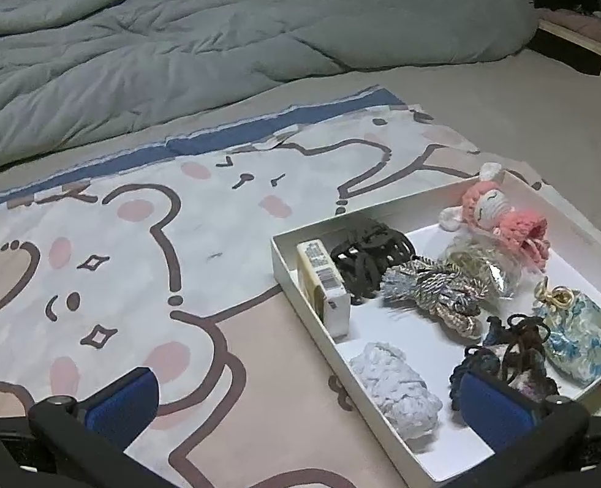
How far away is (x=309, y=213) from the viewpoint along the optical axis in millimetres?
529

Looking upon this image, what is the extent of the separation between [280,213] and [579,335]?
1.129 ft

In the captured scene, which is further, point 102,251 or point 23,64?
point 23,64

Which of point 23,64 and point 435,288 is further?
point 23,64

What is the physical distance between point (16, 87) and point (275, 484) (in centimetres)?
71.2

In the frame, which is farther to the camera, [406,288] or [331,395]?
[406,288]

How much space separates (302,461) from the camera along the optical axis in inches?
11.85

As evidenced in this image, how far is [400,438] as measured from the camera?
0.297 meters

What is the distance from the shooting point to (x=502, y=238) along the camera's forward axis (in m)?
0.446

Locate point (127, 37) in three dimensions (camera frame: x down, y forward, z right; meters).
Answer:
(-0.415, 0.800, -0.344)

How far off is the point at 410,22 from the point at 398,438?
3.088 ft

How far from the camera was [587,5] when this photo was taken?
1046mm

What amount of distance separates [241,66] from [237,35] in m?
0.066

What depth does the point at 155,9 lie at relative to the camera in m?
0.862

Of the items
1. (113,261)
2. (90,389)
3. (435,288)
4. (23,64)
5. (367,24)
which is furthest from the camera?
(367,24)

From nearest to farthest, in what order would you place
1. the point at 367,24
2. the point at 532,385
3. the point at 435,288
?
the point at 532,385, the point at 435,288, the point at 367,24

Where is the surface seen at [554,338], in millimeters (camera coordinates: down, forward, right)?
(80, 348, 220)

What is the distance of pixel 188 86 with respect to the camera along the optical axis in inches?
29.57

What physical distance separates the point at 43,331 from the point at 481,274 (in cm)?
41.6

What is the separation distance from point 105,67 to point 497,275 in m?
0.687

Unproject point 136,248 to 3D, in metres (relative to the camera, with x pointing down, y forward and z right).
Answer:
(0.004, 0.472, -0.176)

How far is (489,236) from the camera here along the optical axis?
1.424ft

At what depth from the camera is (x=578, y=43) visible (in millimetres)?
1005
